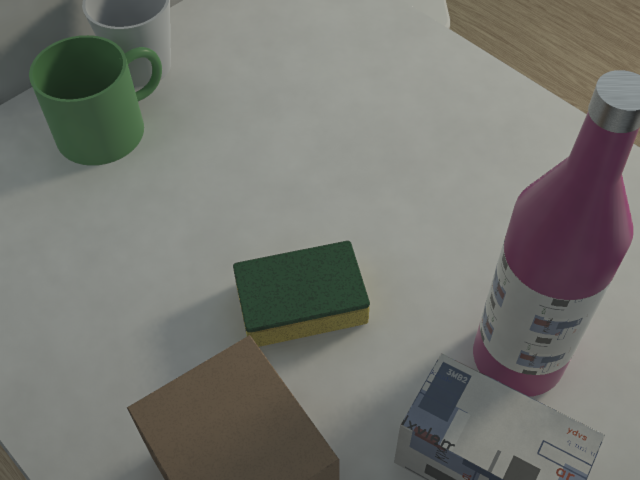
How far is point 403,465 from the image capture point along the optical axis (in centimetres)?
61.4

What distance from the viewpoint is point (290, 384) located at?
26.01 inches

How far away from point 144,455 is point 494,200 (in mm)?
390

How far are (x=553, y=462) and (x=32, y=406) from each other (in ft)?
1.323

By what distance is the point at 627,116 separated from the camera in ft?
1.388

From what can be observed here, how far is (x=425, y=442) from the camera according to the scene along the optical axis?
1.838 ft

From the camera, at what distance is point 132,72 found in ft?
2.765

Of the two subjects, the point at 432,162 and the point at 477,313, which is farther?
the point at 432,162

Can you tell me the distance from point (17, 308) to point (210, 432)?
262 millimetres

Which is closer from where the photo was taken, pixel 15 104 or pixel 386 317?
pixel 386 317

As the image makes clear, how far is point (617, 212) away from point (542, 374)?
180 millimetres

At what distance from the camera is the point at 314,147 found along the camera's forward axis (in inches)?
31.88

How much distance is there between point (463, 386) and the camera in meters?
0.578

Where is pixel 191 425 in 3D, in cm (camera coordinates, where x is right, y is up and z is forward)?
(-8.6, -12.4, 54.2)

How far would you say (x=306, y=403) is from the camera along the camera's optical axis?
0.651m

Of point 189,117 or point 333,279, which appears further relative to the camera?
point 189,117

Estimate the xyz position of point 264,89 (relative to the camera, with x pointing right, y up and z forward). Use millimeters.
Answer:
(-59, 159, 858)
